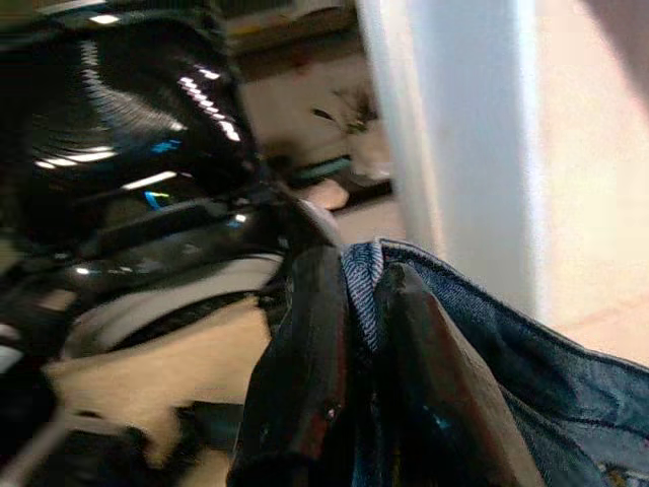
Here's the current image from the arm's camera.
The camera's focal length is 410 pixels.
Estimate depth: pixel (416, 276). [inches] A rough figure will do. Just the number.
3
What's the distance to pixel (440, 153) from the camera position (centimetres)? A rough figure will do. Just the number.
34
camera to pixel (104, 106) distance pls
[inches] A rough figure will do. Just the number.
25
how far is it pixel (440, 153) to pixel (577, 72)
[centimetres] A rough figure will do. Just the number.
13
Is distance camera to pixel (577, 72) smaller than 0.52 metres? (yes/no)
yes
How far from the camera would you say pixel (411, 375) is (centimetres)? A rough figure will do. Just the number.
6
